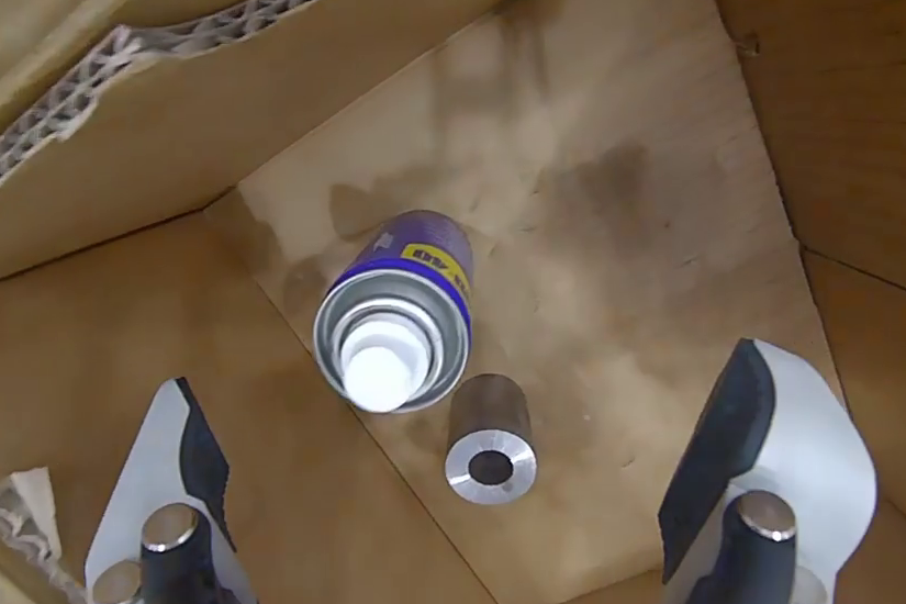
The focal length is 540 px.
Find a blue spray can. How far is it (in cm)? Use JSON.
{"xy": [393, 325], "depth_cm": 13.6}
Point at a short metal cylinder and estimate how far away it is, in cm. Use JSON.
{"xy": [487, 446], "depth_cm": 21.6}
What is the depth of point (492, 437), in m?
0.214
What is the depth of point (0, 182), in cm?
8.4
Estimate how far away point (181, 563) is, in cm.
7.8
